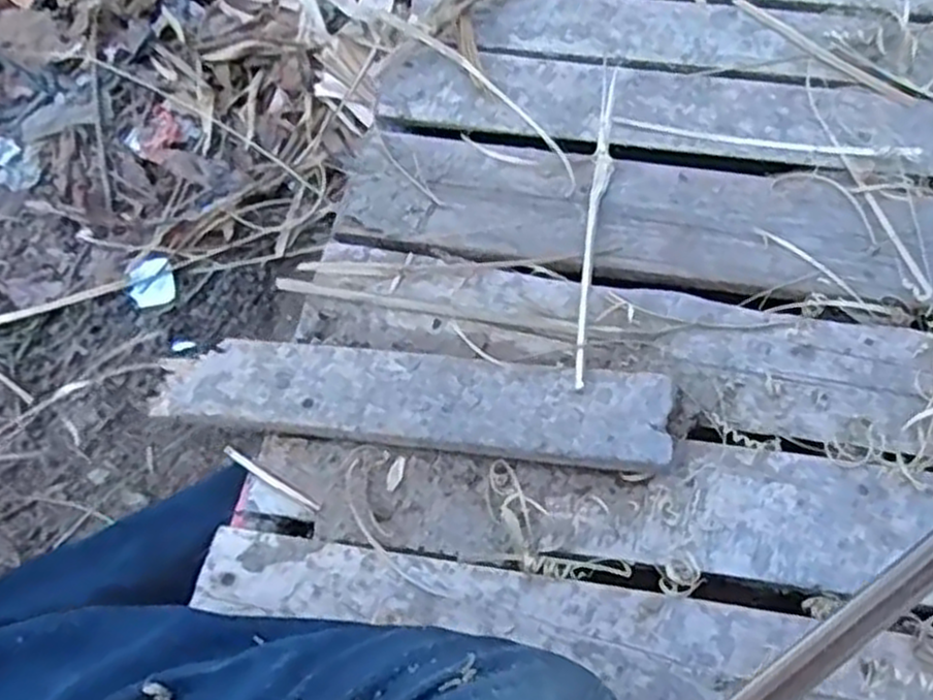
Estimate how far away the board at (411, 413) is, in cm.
47.4
